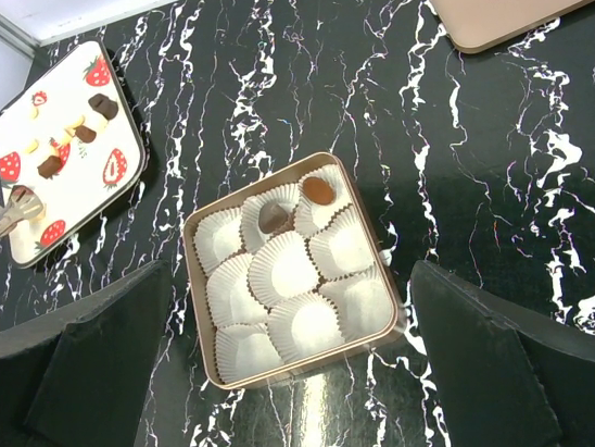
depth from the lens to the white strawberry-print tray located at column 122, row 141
Close to 61.5 centimetres.

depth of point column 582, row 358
Close to 6.4 centimetres.

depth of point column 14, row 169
Close to 70.2 centimetres.

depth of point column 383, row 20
Close to 51.0 centimetres.

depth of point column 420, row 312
Close to 13.9 centimetres.

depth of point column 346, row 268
Close to 40.0 centimetres.

